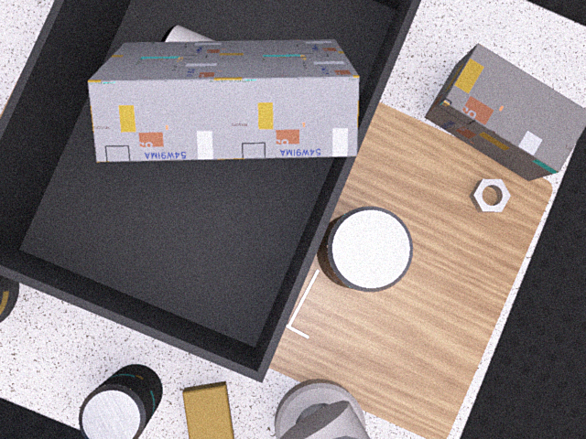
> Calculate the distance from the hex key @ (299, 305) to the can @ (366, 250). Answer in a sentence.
That's roughly 129 mm.
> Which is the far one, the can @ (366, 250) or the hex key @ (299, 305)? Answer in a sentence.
I'd go with the hex key.
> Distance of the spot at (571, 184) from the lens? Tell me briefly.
Looks like 1555 mm.
